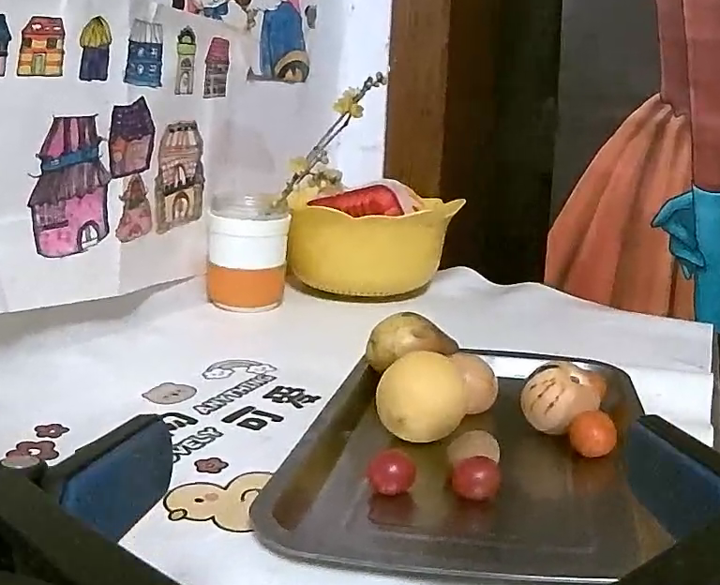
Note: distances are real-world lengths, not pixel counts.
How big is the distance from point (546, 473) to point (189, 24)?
509mm

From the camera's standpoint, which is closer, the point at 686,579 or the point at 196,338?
the point at 686,579

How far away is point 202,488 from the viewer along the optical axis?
0.356 m

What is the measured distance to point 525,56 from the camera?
100.0 centimetres

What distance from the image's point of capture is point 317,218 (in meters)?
0.703

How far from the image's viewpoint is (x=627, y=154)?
3.182 feet

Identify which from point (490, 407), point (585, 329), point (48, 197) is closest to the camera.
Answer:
point (490, 407)

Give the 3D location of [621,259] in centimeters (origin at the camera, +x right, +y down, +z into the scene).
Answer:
(39.2, -4.8, 100.7)

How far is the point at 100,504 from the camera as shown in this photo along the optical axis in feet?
0.339

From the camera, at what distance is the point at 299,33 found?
31.22 inches

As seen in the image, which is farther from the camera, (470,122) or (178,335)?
(470,122)

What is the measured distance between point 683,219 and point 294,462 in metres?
0.804

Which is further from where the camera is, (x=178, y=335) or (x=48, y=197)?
(x=178, y=335)

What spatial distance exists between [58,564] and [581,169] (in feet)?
3.370

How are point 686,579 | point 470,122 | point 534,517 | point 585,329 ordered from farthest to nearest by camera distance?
point 470,122 → point 585,329 → point 534,517 → point 686,579

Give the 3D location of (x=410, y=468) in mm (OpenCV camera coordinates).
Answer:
(26, 93, 365)

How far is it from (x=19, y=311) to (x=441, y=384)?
1.086 feet

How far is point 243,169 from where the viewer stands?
747 millimetres

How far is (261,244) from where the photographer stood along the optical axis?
2.212 feet

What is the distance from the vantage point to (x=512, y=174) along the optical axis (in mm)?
1050

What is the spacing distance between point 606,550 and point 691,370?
0.280m

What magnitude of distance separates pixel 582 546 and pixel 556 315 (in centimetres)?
43.6

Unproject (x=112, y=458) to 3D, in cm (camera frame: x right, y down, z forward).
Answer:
(-4.1, 2.8, 10.9)
